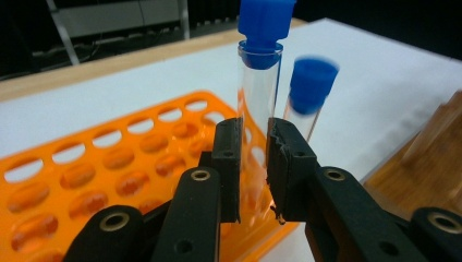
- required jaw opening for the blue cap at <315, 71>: 1.5 cm.
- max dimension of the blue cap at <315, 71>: 2.2 cm.
